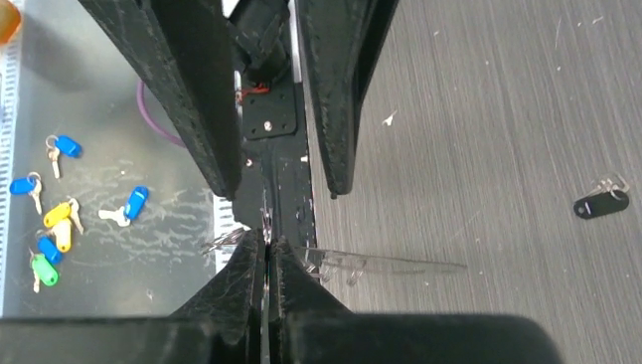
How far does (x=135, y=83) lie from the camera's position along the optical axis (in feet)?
1.973

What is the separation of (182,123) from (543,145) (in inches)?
18.06

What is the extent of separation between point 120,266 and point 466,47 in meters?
0.512

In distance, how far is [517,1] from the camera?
52.5 cm

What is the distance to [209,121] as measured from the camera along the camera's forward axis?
0.123m

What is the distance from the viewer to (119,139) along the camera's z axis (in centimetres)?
58.6

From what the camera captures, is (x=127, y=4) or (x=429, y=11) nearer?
(x=127, y=4)

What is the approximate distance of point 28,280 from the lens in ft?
1.858

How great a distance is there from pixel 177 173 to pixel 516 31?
44.6cm

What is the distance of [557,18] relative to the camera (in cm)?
51.1

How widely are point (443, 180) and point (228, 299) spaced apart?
1.447 ft

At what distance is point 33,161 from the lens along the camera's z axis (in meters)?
0.606

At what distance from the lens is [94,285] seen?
546 mm

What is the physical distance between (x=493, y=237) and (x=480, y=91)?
0.166 meters

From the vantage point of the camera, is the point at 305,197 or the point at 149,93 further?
the point at 149,93

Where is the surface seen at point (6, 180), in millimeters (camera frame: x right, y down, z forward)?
(-482, -3, 609)

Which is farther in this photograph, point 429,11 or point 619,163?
point 429,11

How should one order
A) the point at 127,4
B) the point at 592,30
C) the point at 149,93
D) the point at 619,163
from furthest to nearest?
the point at 149,93
the point at 592,30
the point at 619,163
the point at 127,4

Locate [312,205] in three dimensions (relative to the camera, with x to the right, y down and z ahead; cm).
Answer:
(-1.1, 2.8, 51.9)

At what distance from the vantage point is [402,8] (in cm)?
54.9

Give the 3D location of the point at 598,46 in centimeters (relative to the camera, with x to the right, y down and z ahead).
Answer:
(29.9, -14.7, 49.7)

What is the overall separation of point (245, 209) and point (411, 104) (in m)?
0.236

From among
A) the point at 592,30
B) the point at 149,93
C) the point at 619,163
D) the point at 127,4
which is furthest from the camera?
the point at 149,93
